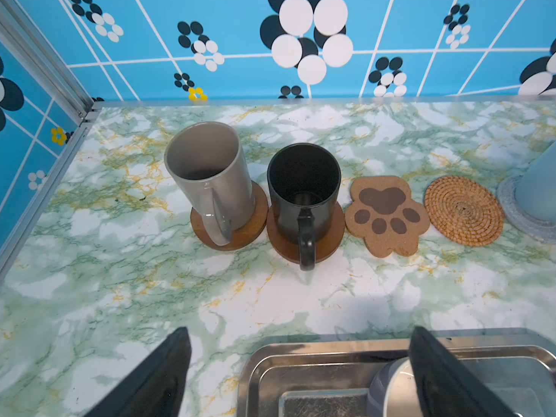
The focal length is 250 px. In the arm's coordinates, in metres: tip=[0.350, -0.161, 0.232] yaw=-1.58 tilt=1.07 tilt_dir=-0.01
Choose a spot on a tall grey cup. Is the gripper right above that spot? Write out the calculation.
Tall grey cup: at (205, 160)
Going straight down, the gripper lands at: (294, 368)
Offset right in the image ≈ -0.112 m
Offset up in the image ≈ 0.204 m
Image right, in the arm's axes = (cos(yaw), sin(yaw)) = (cos(-1.58), sin(-1.58)) = (-0.009, -1.000)
Image up, in the arm's axes = (-sin(yaw), cos(yaw)) = (1.000, -0.009)
Move = offset right * image right + offset up * image up = -0.112 * (-0.009, -1.000) + 0.204 * (1.000, -0.009) = (0.205, 0.110) m
Target = tip + move = (0.350, -0.161) + (0.205, 0.110) = (0.555, -0.051) m
Length of the move = sqrt(0.205^2 + 0.110^2) = 0.233 m
Lined up (within 0.02 m)? 0.233 >= 0.02, so no
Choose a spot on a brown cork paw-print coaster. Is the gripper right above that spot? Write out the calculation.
Brown cork paw-print coaster: at (386, 218)
Going straight down, the gripper lands at: (294, 368)
Offset right in the image ≈ 0.130 m
Offset up in the image ≈ 0.164 m
Image right, in the arm's axes = (cos(yaw), sin(yaw)) = (cos(-1.58), sin(-1.58)) = (-0.009, -1.000)
Image up, in the arm's axes = (-sin(yaw), cos(yaw)) = (1.000, -0.009)
Move = offset right * image right + offset up * image up = 0.130 * (-0.009, -1.000) + 0.164 * (1.000, -0.009) = (0.163, -0.131) m
Target = tip + move = (0.350, -0.161) + (0.163, -0.131) = (0.513, -0.292) m
Length of the move = sqrt(0.163^2 + (-0.131)^2) = 0.209 m
Lined up (within 0.02 m)? 0.209 >= 0.02, so no
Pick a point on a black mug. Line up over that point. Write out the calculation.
Black mug: at (303, 171)
Going straight down, the gripper lands at: (294, 368)
Offset right in the image ≈ 0.012 m
Offset up in the image ≈ 0.195 m
Image right, in the arm's axes = (cos(yaw), sin(yaw)) = (cos(-1.58), sin(-1.58)) = (-0.009, -1.000)
Image up, in the arm's axes = (-sin(yaw), cos(yaw)) = (1.000, -0.009)
Move = offset right * image right + offset up * image up = 0.012 * (-0.009, -1.000) + 0.195 * (1.000, -0.009) = (0.195, -0.014) m
Target = tip + move = (0.350, -0.161) + (0.195, -0.014) = (0.545, -0.175) m
Length of the move = sqrt(0.195^2 + (-0.014)^2) = 0.196 m
Lined up before the move (within 0.02 m)? 0.196 >= 0.02, so no
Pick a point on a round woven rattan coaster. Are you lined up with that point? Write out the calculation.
Round woven rattan coaster: at (462, 207)
Going straight down, the gripper lands at: (294, 368)
Offset right in the image ≈ 0.242 m
Offset up in the image ≈ 0.179 m
Image right, in the arm's axes = (cos(yaw), sin(yaw)) = (cos(-1.58), sin(-1.58)) = (-0.009, -1.000)
Image up, in the arm's axes = (-sin(yaw), cos(yaw)) = (1.000, -0.009)
Move = offset right * image right + offset up * image up = 0.242 * (-0.009, -1.000) + 0.179 * (1.000, -0.009) = (0.177, -0.244) m
Target = tip + move = (0.350, -0.161) + (0.177, -0.244) = (0.527, -0.405) m
Length of the move = sqrt(0.177^2 + (-0.244)^2) = 0.301 m
Lined up (within 0.02 m)? 0.301 >= 0.02, so no
